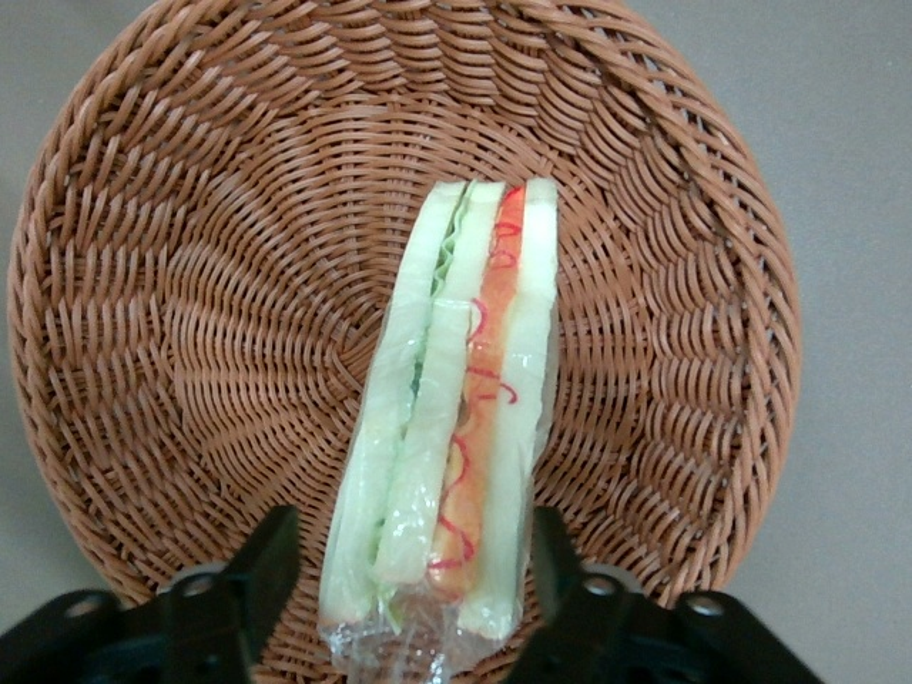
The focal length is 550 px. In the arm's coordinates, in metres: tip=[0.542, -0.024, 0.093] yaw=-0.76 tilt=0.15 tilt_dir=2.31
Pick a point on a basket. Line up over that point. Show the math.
Basket: at (185, 315)
Going straight down, the gripper lands at: (418, 526)
Error right in the picture: about -0.126 m
Error up in the picture: about 0.054 m
Picture right, in the arm's axes = (cos(yaw), sin(yaw)) = (cos(-0.76), sin(-0.76)) = (0.725, -0.689)
Picture up, in the arm's axes = (-sin(yaw), cos(yaw)) = (0.689, 0.725)
Move = error right * picture right + error up * picture up = -0.126 * (0.725, -0.689) + 0.054 * (0.689, 0.725) = (-0.054, 0.126) m
Goal = tip + move = (0.542, -0.024) + (-0.054, 0.126) = (0.488, 0.102) m
Length of the move = sqrt((-0.054)^2 + 0.126^2) = 0.137 m
Lined up to begin with (within 0.02 m)? 0.137 >= 0.02, so no
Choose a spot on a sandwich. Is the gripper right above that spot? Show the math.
Sandwich: at (456, 470)
Going straight down, the gripper lands at: (418, 526)
Error right in the picture: about 0.015 m
Error up in the picture: about 0.025 m
Picture right, in the arm's axes = (cos(yaw), sin(yaw)) = (cos(-0.76), sin(-0.76)) = (0.725, -0.689)
Picture up, in the arm's axes = (-sin(yaw), cos(yaw)) = (0.689, 0.725)
Move = error right * picture right + error up * picture up = 0.015 * (0.725, -0.689) + 0.025 * (0.689, 0.725) = (0.028, 0.008) m
Goal = tip + move = (0.542, -0.024) + (0.028, 0.008) = (0.570, -0.016) m
Length of the move = sqrt(0.028^2 + 0.008^2) = 0.029 m
Lined up (within 0.02 m)? 0.029 >= 0.02, so no
